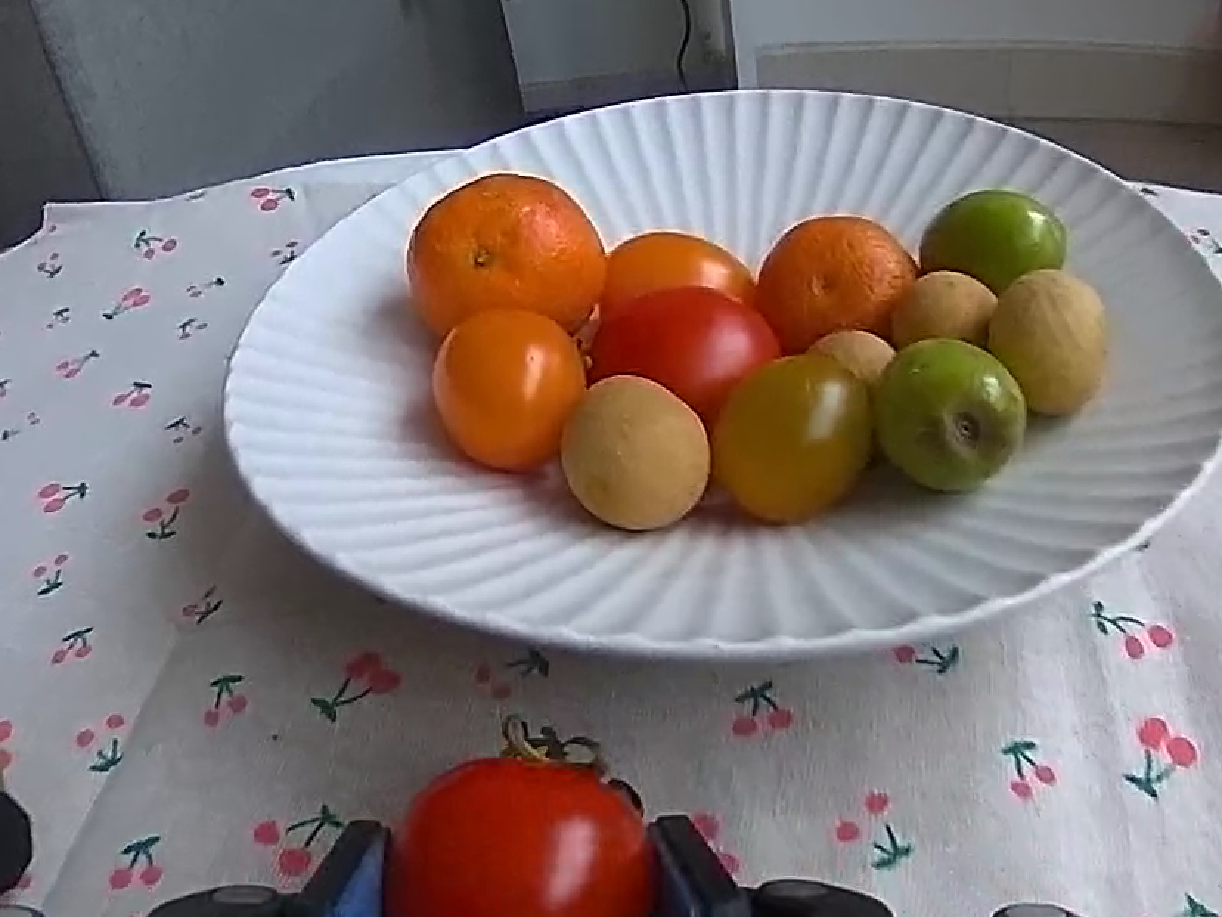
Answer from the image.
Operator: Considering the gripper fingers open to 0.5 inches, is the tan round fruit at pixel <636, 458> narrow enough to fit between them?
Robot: nope
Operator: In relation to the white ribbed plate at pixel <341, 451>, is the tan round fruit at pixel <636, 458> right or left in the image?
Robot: right
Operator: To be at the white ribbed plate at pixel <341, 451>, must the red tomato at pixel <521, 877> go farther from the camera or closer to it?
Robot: farther
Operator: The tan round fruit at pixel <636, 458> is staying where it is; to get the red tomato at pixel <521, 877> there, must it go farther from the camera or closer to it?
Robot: farther
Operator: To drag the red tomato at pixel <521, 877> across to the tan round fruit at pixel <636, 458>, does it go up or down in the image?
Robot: up
